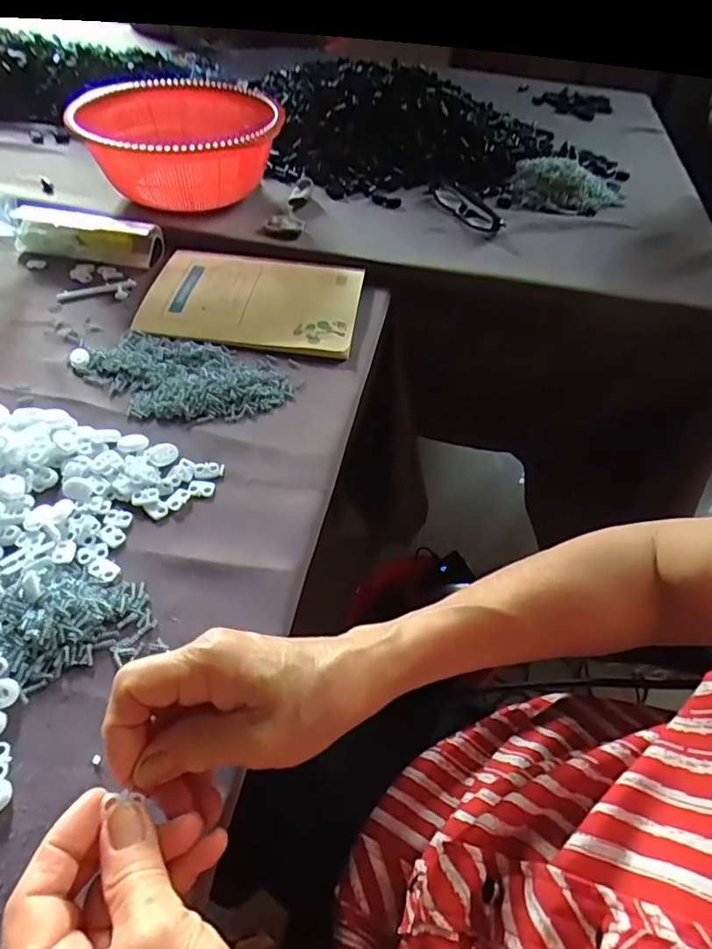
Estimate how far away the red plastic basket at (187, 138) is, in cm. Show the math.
Edge pixels: (63, 123), (283, 123)
True size ≈ 25.7 cm
Size in pixels = 283 - 63 = 220 px
Focal length ≈ 550 px
Depth = focal length * true size / size in pixels = 550 * 25.7 / 220 = 64.2 cm
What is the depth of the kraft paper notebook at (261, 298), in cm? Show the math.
Edge pixels: (148, 290), (356, 315)
True size ≈ 20.9 cm
Size in pixels = sqrt((356 - 148)^2 + (315 - 290)^2) = 209 px
Depth = focal length * true size / size in pixels = 550 * 20.9 / 209 = 55.0 cm
